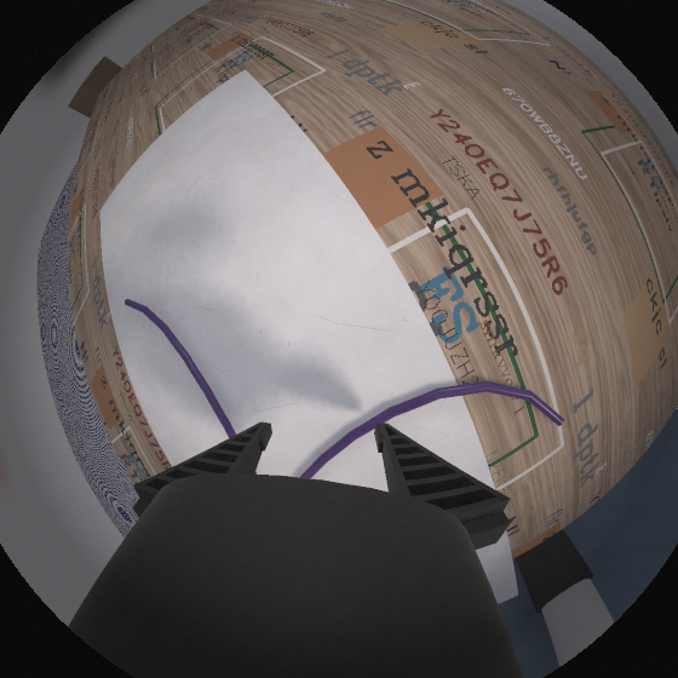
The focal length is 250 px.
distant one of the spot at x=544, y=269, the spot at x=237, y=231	spot at x=237, y=231
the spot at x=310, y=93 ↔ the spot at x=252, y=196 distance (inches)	4.0
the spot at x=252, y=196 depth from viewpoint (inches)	5.2
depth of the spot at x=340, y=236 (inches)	4.9
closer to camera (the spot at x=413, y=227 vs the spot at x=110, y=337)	spot at x=413, y=227
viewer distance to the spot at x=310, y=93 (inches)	4.7
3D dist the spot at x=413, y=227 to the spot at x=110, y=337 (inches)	11.0
